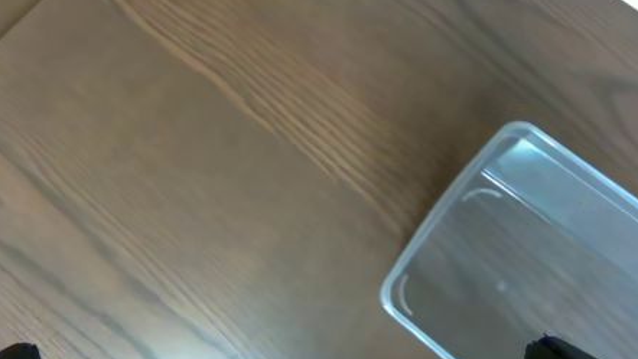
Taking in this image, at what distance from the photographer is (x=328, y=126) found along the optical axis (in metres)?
0.47

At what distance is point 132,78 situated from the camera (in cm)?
48.0

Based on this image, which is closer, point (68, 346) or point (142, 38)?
point (68, 346)

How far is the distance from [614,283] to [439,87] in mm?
250

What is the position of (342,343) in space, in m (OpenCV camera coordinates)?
(0.021, 0.150, 0.422)

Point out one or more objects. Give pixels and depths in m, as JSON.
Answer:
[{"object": "container", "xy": [585, 297], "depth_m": 0.440}]

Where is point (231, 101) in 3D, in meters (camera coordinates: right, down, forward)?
(-0.089, -0.079, 0.477)

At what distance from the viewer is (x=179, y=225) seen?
1.455 ft

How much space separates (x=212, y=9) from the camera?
0.50 meters

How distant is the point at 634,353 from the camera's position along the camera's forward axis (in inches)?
16.84

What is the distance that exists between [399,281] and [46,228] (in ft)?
1.12

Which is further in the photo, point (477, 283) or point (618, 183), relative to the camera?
point (618, 183)

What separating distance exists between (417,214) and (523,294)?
0.399 feet

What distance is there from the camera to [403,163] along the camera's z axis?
46.6cm

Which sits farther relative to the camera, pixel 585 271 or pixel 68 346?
pixel 585 271

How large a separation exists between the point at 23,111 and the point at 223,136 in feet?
0.68

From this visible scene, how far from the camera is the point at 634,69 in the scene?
1.640 feet

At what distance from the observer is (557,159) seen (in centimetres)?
47.3
